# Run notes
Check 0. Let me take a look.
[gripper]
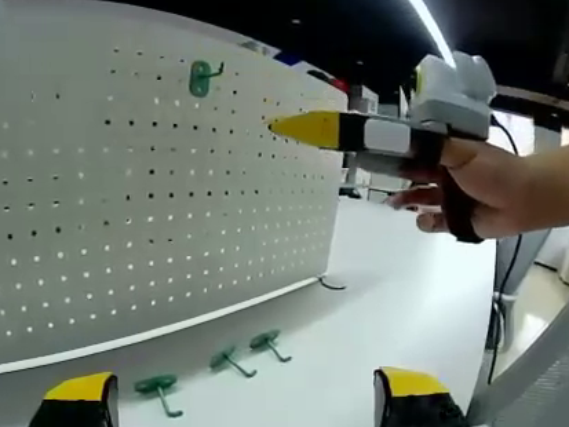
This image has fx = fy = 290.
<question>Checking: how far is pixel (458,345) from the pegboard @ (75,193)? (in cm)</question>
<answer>roughly 55.1 cm</answer>
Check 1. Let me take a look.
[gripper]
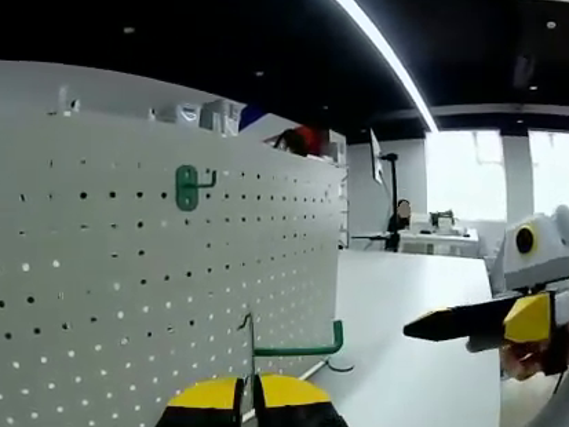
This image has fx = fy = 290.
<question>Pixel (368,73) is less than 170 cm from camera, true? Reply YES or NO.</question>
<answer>NO</answer>
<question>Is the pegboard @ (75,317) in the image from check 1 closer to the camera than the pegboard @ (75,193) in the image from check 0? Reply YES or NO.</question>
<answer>YES</answer>
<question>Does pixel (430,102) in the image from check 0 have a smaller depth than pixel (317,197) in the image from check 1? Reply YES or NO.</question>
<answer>YES</answer>
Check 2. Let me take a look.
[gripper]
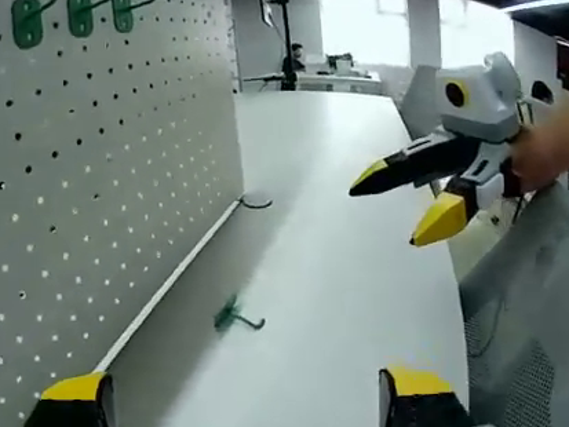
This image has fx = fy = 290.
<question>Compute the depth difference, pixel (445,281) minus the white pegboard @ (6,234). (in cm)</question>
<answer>roughly 20.2 cm</answer>
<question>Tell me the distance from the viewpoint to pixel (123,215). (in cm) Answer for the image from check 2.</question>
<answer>roughly 24.8 cm</answer>
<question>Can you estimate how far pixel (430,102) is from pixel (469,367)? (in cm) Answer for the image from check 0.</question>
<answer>roughly 35.5 cm</answer>
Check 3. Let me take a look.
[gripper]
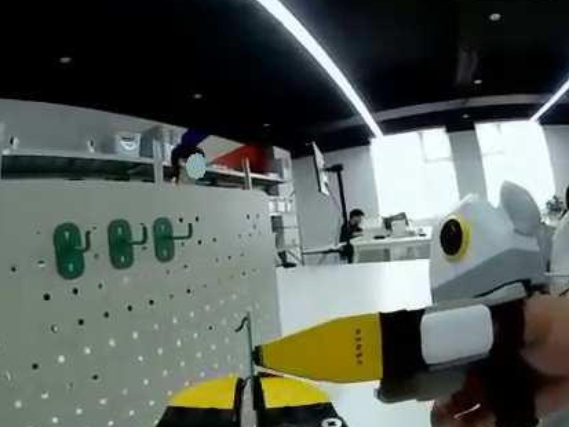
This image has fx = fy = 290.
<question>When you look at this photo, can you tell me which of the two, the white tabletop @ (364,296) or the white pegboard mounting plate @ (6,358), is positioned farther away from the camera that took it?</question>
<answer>the white tabletop</answer>
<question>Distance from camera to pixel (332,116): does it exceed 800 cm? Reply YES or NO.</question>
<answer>NO</answer>
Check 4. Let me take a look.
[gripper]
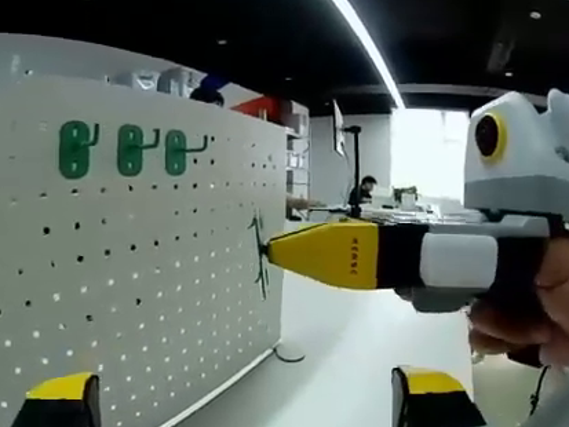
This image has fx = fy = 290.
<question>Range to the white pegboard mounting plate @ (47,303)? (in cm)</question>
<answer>roughly 15.5 cm</answer>
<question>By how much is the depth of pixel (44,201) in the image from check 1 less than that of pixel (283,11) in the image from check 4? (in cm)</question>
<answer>250.9 cm</answer>
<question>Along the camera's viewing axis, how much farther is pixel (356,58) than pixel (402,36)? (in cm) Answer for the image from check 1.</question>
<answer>roughly 50.8 cm</answer>
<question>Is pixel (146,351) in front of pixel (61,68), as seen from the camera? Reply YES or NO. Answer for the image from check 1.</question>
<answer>YES</answer>
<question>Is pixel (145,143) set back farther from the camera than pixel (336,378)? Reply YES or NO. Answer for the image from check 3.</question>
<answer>YES</answer>
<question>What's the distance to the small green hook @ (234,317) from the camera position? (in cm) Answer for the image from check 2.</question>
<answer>roughly 29.0 cm</answer>
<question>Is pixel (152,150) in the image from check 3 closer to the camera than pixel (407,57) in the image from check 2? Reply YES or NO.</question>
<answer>YES</answer>
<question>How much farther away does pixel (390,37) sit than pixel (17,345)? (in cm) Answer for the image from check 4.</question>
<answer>roughly 301.7 cm</answer>
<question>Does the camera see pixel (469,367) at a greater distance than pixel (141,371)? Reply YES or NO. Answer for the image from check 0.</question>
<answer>YES</answer>
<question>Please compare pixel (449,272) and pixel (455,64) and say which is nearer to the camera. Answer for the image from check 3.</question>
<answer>pixel (449,272)</answer>
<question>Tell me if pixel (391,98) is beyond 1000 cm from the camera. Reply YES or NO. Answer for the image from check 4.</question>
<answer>NO</answer>
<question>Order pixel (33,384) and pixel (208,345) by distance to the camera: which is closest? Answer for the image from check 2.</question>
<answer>pixel (33,384)</answer>
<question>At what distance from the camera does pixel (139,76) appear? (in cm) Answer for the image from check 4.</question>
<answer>roughly 222.6 cm</answer>
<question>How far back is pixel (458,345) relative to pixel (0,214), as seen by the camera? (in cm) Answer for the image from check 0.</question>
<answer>roughly 20.4 cm</answer>
